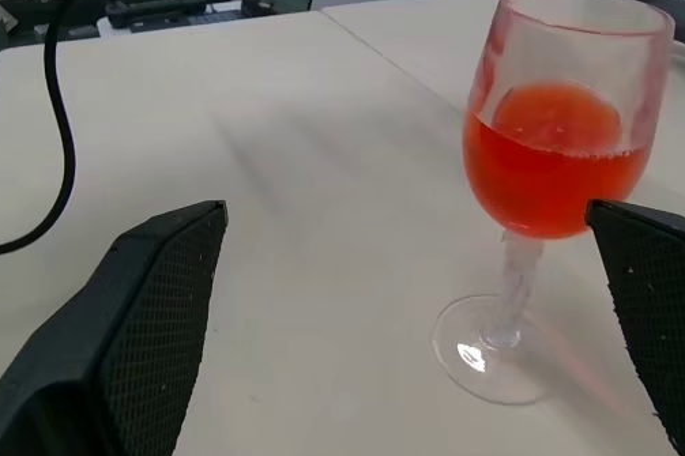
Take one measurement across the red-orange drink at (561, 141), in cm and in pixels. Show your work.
Real size ≈ 5.7 cm
Opposite edges: (482, 203), (609, 105)
Apparent size = √((609 − 482)² + (203 − 105)²) = 160 px
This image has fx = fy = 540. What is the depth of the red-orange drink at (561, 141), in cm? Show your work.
Depth = focal length × real size / apparent size = 540 × 5.7 / 160 = 19.2 cm
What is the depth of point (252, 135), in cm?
43.8
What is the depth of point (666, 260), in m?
0.078
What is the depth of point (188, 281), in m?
0.082
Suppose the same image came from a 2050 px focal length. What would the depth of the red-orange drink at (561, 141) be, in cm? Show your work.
Depth = focal length × real size / apparent size = 2050 × 5.7 / 160 = 73.0 cm
